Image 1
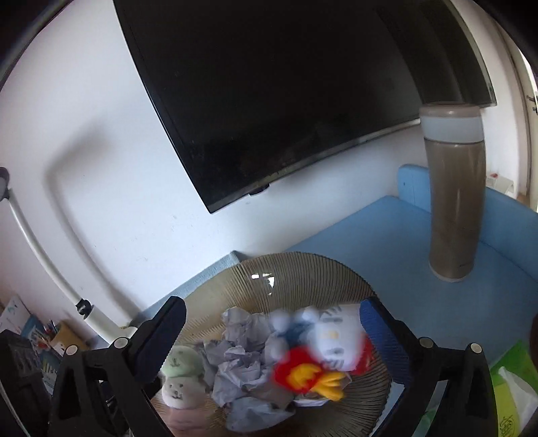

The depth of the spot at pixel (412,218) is 0.304m.
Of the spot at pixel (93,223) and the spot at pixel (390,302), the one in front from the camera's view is the spot at pixel (390,302).
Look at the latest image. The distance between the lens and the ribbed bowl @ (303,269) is 0.236m.
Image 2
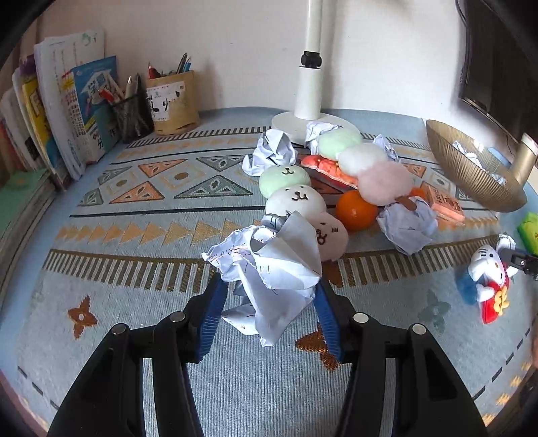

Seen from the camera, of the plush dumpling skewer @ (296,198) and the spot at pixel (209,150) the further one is the spot at pixel (209,150).
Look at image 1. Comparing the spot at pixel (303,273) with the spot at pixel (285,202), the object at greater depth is the spot at pixel (285,202).
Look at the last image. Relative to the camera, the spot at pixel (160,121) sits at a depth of 0.307m.
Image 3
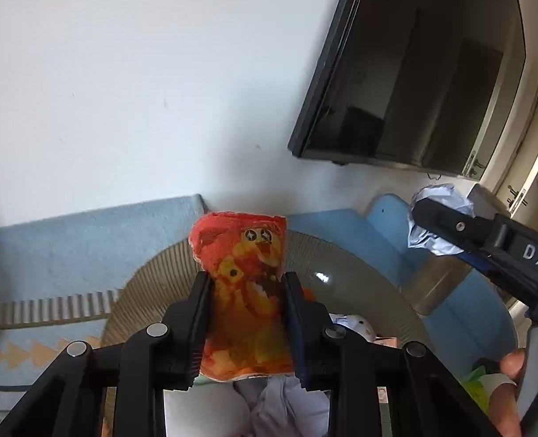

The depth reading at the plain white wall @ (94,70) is 0.162m.
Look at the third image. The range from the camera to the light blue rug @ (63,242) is 0.218m.
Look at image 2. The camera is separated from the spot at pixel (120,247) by 0.162m.
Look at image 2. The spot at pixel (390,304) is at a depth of 0.128m.
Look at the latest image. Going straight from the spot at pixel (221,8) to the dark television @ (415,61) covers 0.188m.
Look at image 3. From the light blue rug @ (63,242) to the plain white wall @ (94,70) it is 0.171m.
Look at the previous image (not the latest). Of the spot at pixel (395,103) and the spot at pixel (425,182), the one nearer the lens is the spot at pixel (425,182).
